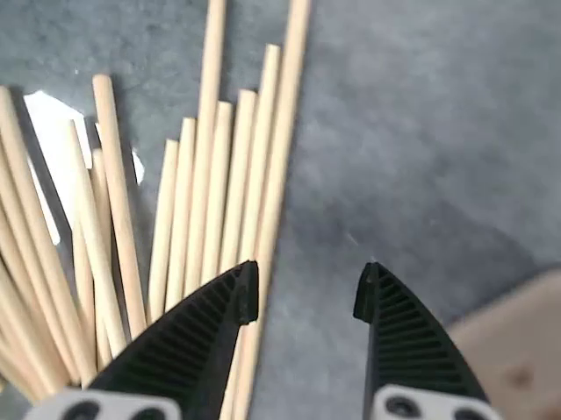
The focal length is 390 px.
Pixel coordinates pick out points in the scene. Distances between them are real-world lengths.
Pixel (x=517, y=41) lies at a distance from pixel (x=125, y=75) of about 13.4 cm.
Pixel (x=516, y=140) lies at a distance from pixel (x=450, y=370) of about 9.6 cm.
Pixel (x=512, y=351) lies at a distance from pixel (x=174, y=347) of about 11.5 cm.
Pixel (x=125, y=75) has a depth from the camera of 13.3 cm.
